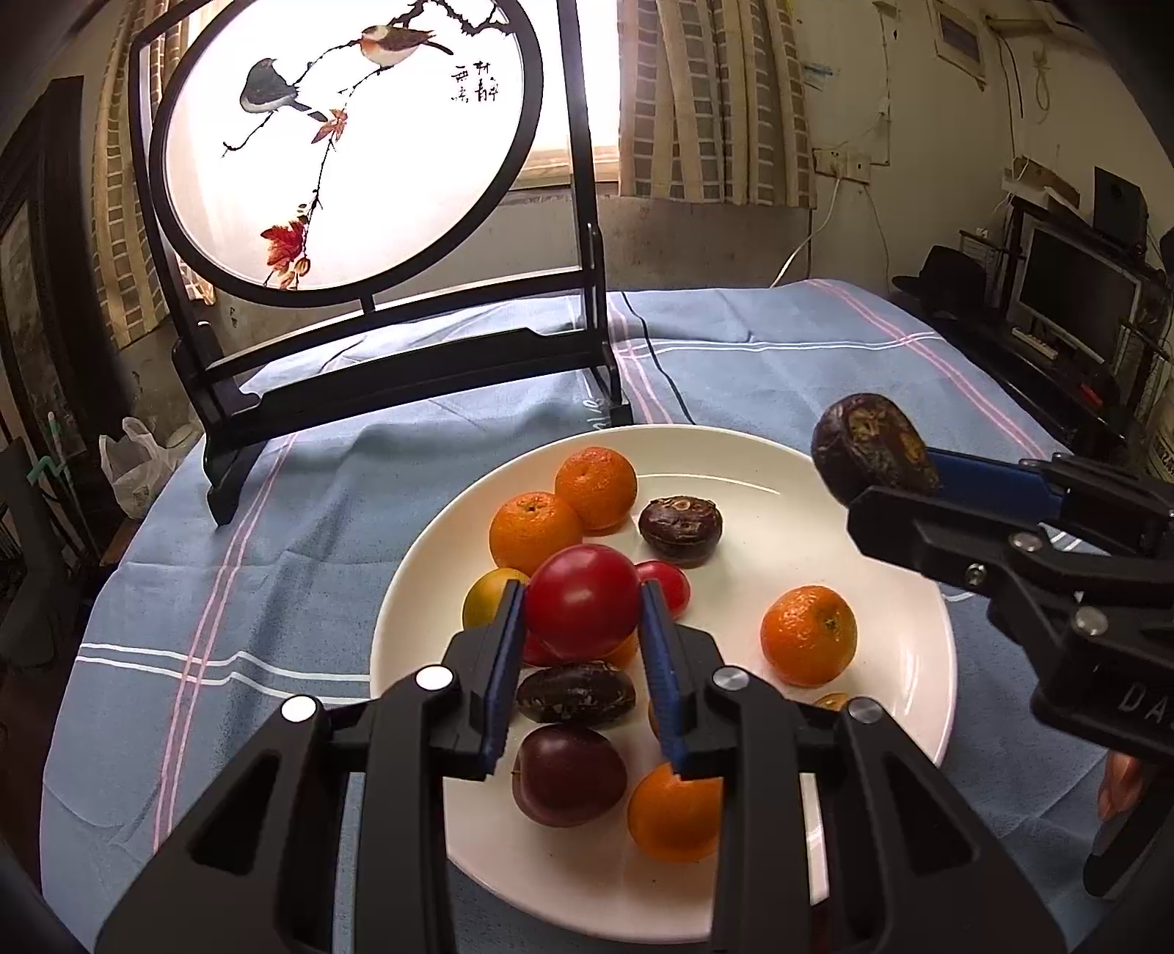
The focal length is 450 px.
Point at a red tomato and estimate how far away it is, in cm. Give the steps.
Location: (582, 602)
Endpoints: (582, 662), (584, 543)
Apparent span = √((584 − 582)² + (662 − 543)²) = 119 px
Physical span ≈ 3.0 cm
Depth = focal length × physical span ÷ apparent span = 450 × 3.0 ÷ 119 = 11.3 cm
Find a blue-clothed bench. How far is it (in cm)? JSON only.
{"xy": [309, 514], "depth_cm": 27.4}
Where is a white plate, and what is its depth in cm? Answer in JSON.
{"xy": [783, 520], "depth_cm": 23.2}
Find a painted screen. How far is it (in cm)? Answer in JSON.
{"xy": [345, 147], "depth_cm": 21.2}
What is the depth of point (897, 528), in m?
0.089
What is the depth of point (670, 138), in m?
0.654
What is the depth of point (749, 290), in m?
0.544
